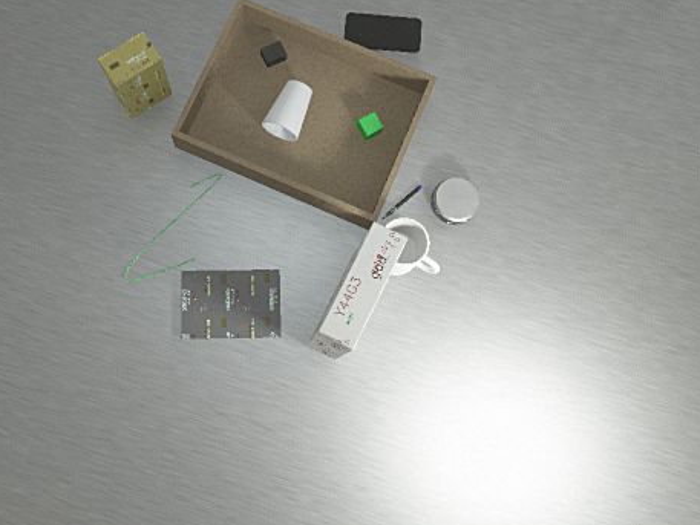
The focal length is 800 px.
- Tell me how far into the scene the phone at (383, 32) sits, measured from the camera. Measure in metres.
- About 1.56 meters
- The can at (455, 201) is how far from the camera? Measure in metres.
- About 1.49 meters
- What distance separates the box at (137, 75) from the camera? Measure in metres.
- About 1.33 meters
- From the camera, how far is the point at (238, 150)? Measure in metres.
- About 1.49 meters
